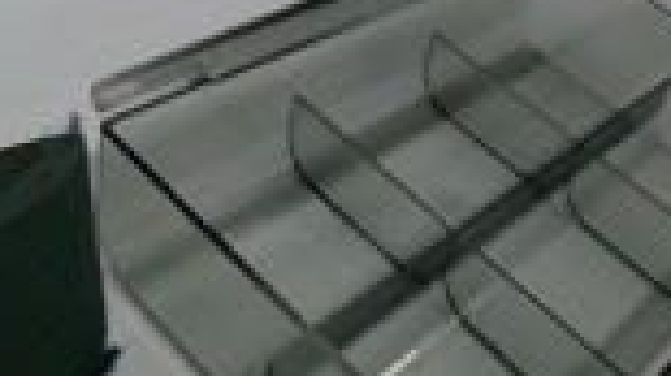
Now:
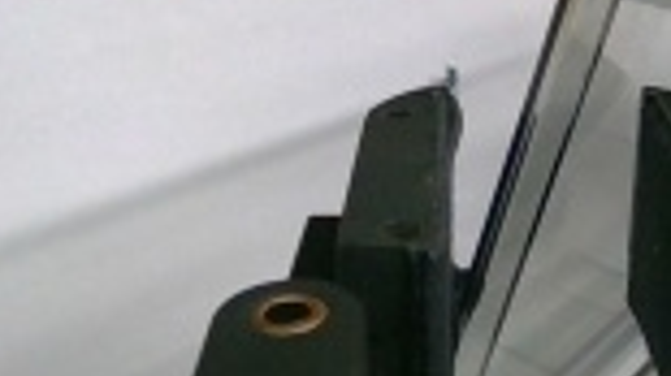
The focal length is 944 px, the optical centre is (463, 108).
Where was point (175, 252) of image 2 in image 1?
out of view
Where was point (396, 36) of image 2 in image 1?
out of view
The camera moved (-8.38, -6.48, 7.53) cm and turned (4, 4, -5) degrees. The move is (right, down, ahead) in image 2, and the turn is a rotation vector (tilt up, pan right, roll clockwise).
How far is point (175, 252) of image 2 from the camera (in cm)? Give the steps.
Match in image 1: out of view, so can't triangulate
Estimated depth: about 21.9 cm
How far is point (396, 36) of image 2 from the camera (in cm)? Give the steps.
Match in image 1: out of view, so can't triangulate
Estimated depth: about 32.9 cm
